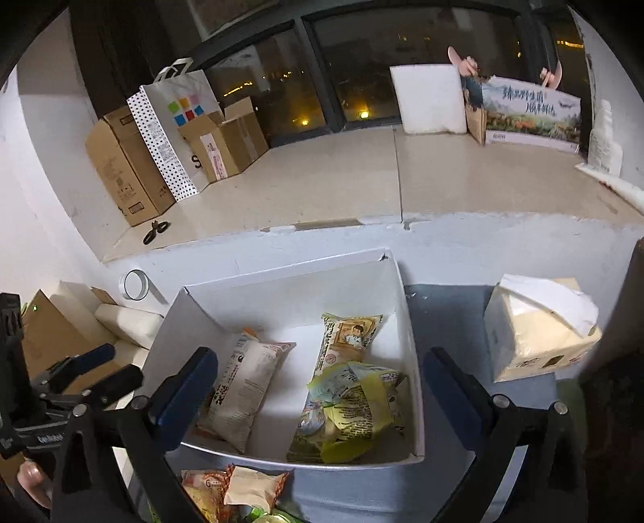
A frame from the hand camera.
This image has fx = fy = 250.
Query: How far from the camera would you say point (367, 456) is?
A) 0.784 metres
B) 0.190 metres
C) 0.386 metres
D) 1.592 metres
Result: B
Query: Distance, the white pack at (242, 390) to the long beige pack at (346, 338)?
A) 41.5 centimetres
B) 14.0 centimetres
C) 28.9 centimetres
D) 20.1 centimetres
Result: B
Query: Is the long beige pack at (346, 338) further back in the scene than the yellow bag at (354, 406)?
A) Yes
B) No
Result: A
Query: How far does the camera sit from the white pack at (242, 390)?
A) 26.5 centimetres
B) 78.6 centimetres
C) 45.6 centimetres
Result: A
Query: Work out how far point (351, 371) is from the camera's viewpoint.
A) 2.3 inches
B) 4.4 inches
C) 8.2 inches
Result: C
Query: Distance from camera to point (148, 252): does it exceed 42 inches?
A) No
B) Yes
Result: A
